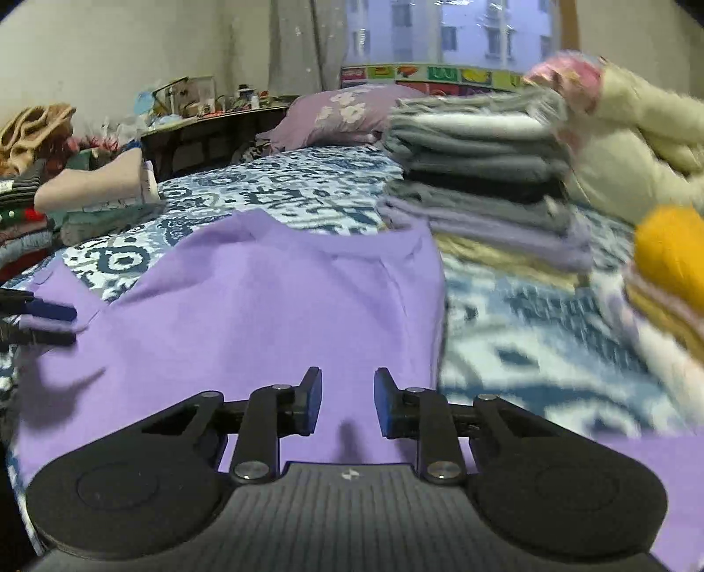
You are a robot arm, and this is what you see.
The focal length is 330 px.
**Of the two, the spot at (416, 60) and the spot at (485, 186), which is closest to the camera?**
the spot at (485, 186)

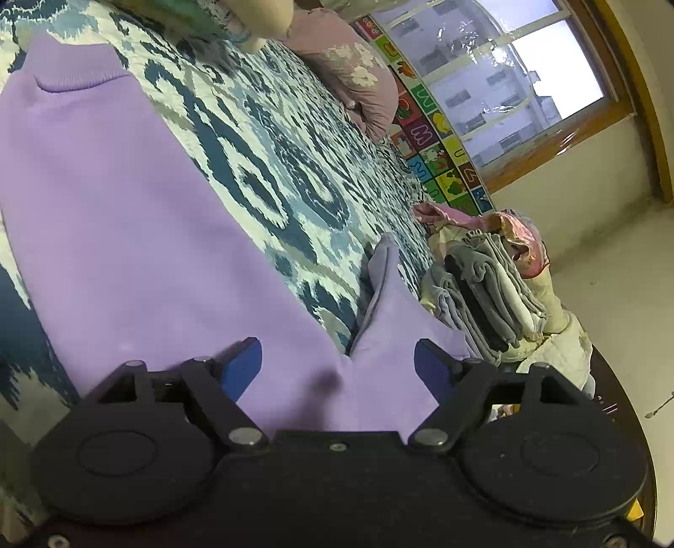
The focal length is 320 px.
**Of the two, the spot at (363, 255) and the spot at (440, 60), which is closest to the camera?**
the spot at (363, 255)

